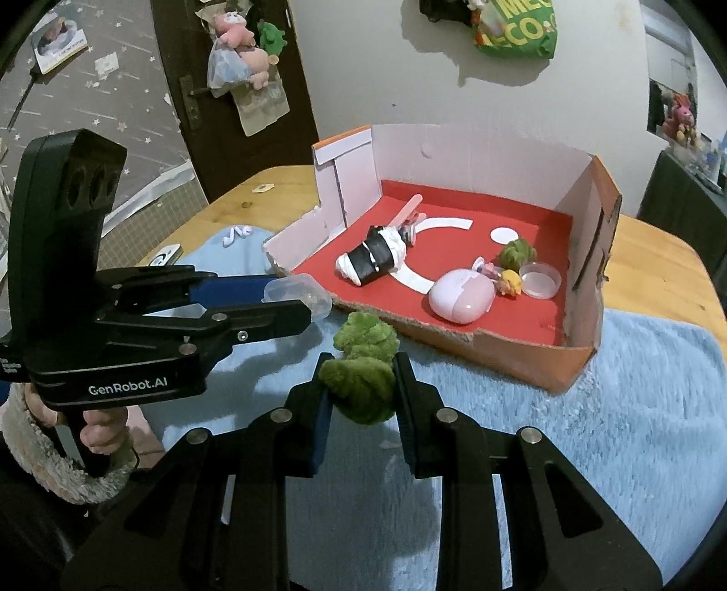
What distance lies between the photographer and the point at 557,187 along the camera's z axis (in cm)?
23.3

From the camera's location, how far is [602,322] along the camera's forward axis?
0.398 ft

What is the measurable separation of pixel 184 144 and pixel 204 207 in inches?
11.55

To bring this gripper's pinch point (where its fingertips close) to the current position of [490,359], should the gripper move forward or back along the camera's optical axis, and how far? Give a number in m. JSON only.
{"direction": "forward", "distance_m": 0.032}

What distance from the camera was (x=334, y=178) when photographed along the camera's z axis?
30.0 centimetres

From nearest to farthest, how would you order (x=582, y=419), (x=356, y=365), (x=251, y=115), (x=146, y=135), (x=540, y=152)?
1. (x=356, y=365)
2. (x=582, y=419)
3. (x=540, y=152)
4. (x=146, y=135)
5. (x=251, y=115)

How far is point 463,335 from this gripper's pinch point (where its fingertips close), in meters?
0.055

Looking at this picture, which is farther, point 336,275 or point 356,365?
point 336,275

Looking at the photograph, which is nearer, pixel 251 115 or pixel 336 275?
pixel 336 275

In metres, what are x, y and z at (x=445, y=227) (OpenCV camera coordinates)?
(0.096, -0.072, 0.309)

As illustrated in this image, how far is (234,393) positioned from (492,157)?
34.8 centimetres

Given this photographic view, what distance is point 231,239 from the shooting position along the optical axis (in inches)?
14.58

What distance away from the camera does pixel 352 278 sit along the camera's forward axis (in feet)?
0.825

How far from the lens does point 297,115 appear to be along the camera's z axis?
4.362ft

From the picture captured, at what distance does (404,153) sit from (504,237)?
162 millimetres

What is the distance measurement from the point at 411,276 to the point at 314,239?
0.117 meters

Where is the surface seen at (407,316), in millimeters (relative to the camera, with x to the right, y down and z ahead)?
(37, 22, 224)

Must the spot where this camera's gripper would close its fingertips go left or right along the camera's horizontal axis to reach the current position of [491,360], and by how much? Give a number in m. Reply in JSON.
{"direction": "right", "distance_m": 0.081}

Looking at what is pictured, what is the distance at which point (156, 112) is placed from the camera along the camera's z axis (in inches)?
26.88

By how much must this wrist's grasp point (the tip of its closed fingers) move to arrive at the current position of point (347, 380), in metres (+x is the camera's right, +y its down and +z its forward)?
(-0.007, -0.002, -0.028)

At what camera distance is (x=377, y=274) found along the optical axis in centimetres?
25.3

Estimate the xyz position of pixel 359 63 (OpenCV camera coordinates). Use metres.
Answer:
(-0.015, -1.132, 1.069)

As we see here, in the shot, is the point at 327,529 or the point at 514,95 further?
the point at 514,95

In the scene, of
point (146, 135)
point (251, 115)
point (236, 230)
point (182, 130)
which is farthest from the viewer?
point (251, 115)

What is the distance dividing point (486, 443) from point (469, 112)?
133.3cm

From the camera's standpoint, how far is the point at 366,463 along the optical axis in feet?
0.482

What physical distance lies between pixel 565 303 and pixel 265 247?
0.930 ft
